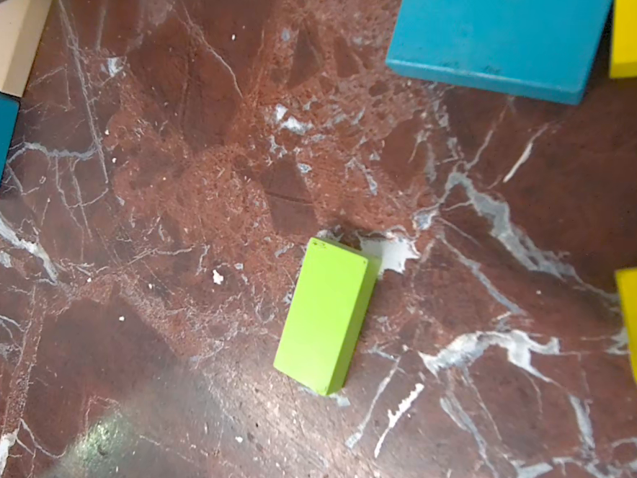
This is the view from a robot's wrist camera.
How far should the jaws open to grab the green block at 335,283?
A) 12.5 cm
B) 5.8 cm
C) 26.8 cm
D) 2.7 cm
D) 2.7 cm
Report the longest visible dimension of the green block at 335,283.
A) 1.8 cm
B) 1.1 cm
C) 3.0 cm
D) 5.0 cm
D) 5.0 cm
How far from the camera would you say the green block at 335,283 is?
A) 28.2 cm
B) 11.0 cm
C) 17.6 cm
C) 17.6 cm
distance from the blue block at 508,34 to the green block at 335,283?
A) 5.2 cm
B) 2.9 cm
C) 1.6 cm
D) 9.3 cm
D) 9.3 cm
